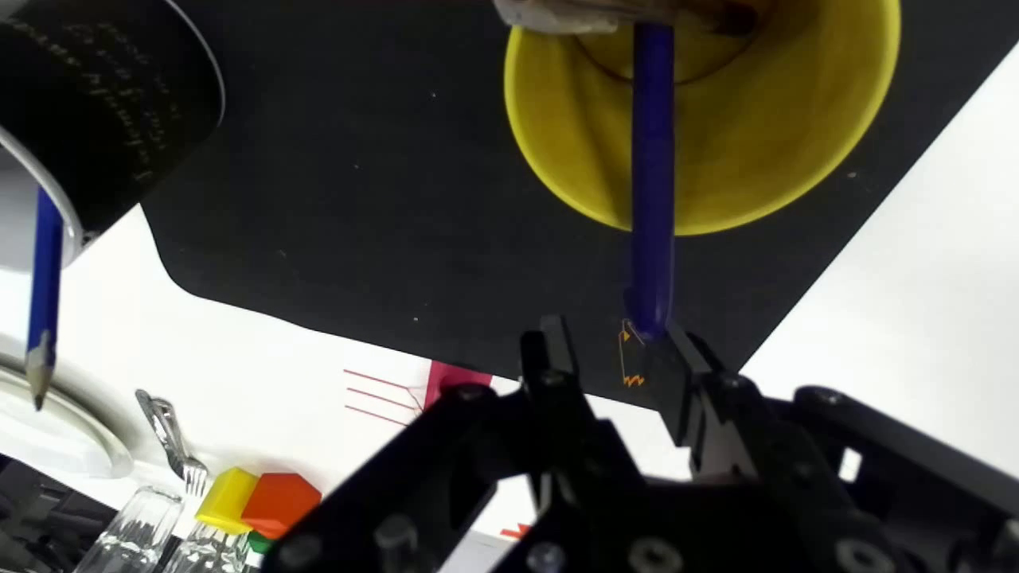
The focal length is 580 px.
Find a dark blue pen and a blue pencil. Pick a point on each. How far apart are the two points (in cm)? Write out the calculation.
Dark blue pen: pixel (652, 174), depth ≈ 14.0 cm
Blue pencil: pixel (46, 271), depth ≈ 18.7 cm
Offset across the image ≈ 18.6 cm
Depth offset = 18.7 - 14.0 = 4.7 cm
Distance = √(offset across the image² + depth offset²) = √(18.6² + 4.7²) = 19.2 cm
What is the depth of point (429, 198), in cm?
29.5
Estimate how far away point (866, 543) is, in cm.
7.4
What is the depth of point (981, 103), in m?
0.22
